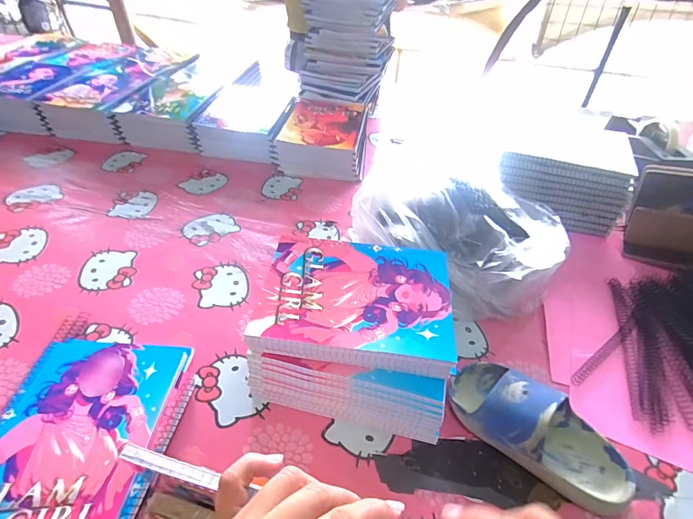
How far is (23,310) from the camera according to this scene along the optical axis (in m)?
0.49

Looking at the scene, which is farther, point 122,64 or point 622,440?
point 122,64

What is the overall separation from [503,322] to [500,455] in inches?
7.07

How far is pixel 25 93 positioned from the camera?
2.616ft

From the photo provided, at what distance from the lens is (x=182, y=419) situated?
0.40 meters

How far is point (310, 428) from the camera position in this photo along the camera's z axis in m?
0.40

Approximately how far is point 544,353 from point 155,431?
445mm

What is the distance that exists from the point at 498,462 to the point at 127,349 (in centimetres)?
41.2

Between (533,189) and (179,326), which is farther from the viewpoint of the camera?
(533,189)

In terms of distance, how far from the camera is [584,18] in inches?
56.81

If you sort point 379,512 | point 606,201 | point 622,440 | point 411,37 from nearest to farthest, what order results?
point 379,512 → point 622,440 → point 606,201 → point 411,37

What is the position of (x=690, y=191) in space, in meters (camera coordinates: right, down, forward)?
(0.516, -0.102, 0.588)

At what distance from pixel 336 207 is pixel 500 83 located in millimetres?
1347

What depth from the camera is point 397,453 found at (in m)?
0.39

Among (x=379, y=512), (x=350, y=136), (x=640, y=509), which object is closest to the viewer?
(x=379, y=512)

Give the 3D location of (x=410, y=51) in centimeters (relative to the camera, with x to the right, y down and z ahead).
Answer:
(26.3, -85.6, 161.2)

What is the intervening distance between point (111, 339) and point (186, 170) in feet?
1.25

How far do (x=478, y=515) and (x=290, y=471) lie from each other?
0.10m

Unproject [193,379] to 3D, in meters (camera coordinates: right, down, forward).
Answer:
(-0.167, 0.131, 0.429)

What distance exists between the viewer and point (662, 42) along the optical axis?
1.47 metres

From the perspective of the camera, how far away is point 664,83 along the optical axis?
156.3cm

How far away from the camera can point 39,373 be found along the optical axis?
412mm

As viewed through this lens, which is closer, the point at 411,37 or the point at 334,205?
the point at 334,205
